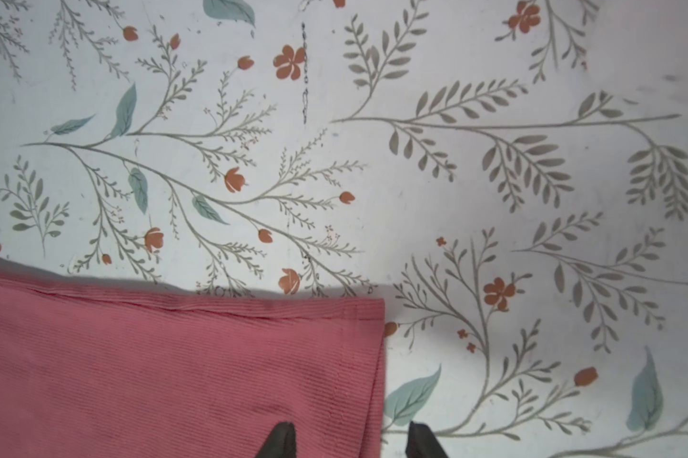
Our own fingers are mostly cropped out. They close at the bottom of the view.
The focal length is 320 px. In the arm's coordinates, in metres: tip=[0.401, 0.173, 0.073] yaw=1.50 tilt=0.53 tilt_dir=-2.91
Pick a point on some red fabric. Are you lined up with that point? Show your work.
Red fabric: at (89, 407)
Spot straight below the gripper: (369, 380)
Gap right in the picture ≈ -0.153 m
Gap up in the picture ≈ -0.021 m
Picture right, in the arm's axes = (cos(yaw), sin(yaw)) = (cos(1.50), sin(1.50)) = (0.071, 0.997)
Picture up, in the arm's axes = (-sin(yaw), cos(yaw)) = (-0.997, 0.071)
Move = gap right × picture right + gap up × picture up = -0.153 × (0.071, 0.997) + (-0.021) × (-0.997, 0.071) = (0.010, -0.154) m
Goal = tip + move = (0.401, 0.173) + (0.010, -0.154) = (0.411, 0.019) m
Length of the move = √(0.010² + (-0.154)²) = 0.154 m
Lined up (within 0.02 m)? 0.154 ≥ 0.02, so no
